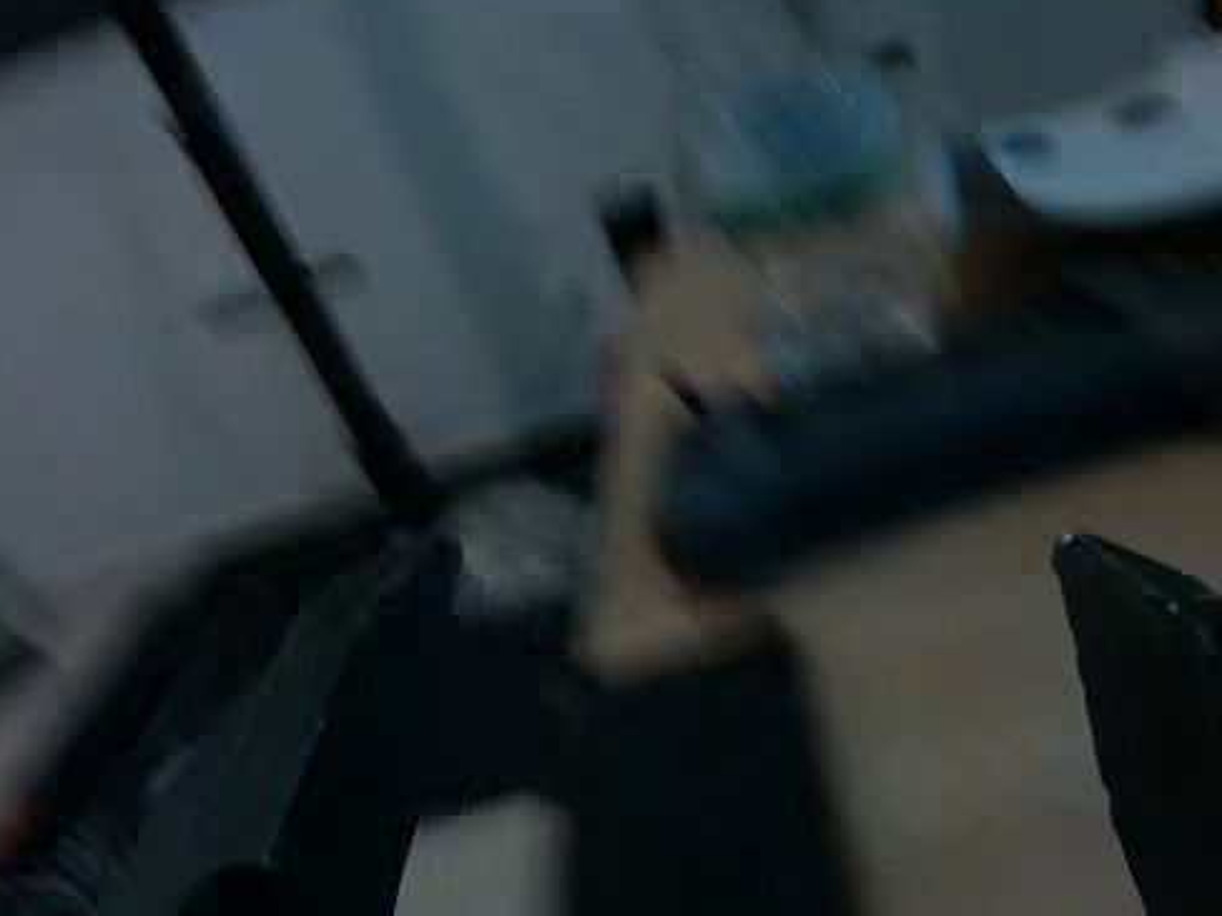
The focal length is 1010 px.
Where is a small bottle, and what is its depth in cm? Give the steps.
Location: (796, 151)
Edges: (676, 125), (881, 76)
Apparent size = √((881 - 676)² + (125 - 76)²) = 211 px
Physical size ≈ 8.0 cm
Distance = focal length · physical size / apparent size = 1010 · 8.0 / 211 = 38.3 cm
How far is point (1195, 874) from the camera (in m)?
0.079
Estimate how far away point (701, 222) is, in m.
0.385
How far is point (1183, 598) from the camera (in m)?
0.086
